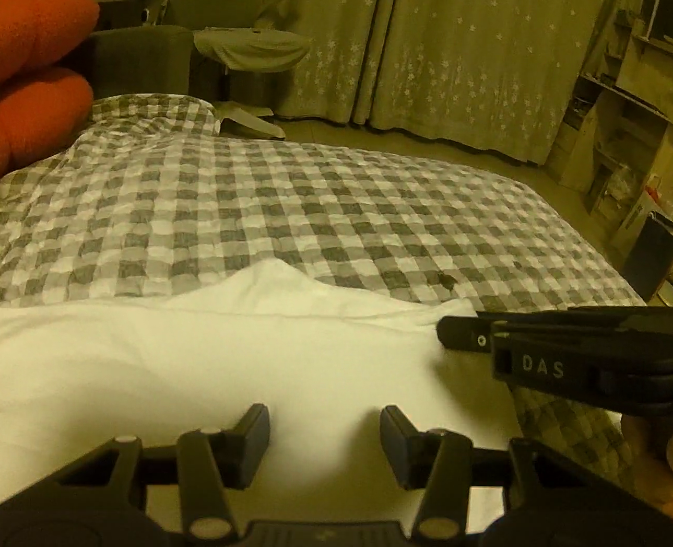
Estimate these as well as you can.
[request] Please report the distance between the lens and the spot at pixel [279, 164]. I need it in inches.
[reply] I'd estimate 15.1 inches.
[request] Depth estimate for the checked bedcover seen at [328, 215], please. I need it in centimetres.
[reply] 32.0 centimetres, roughly.
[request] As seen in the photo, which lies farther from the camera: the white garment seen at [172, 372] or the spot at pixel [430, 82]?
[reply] The spot at pixel [430, 82].
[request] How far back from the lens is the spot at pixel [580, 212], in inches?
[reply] That's 68.9 inches.
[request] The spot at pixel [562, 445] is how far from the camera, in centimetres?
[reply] It's about 18.1 centimetres away.
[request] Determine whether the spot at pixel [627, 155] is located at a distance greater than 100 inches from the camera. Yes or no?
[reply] no
